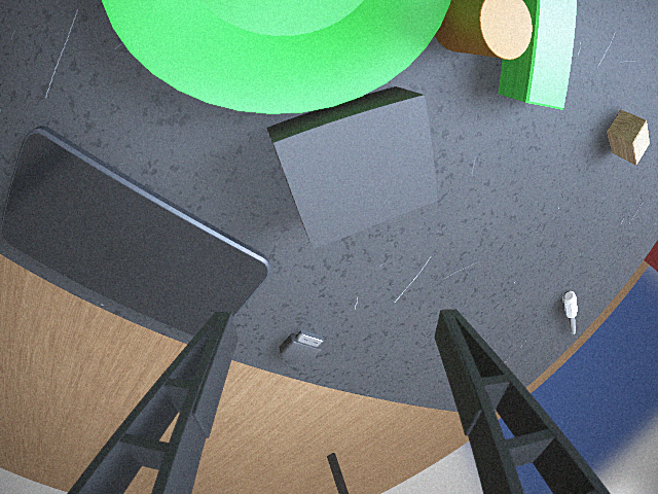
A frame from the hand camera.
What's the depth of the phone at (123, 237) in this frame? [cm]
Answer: 15.0cm from the camera.
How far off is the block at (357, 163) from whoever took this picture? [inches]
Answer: About 5.6in from the camera.
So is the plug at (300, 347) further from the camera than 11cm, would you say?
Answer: yes
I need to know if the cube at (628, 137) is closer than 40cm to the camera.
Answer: yes
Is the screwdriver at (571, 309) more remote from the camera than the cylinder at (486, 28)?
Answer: yes
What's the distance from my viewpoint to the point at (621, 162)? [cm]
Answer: Roughly 24.2cm from the viewpoint.
